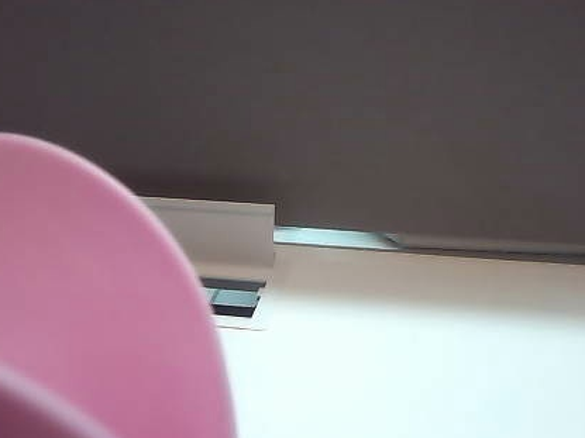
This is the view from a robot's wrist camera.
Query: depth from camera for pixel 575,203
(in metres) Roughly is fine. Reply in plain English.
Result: Pixel 575,203 is at a depth of 0.54 metres.
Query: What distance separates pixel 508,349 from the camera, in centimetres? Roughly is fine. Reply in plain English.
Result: From the lens, pixel 508,349 is about 43 centimetres away.
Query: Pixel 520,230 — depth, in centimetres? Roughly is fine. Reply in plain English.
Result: Along the camera's viewing axis, pixel 520,230 is 56 centimetres out.
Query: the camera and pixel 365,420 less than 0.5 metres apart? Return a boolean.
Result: true
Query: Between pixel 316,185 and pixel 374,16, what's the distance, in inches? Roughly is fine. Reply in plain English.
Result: A straight line from pixel 316,185 to pixel 374,16 would be 6 inches long.
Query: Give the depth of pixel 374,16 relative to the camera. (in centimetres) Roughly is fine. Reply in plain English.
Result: Pixel 374,16 is at a depth of 50 centimetres.
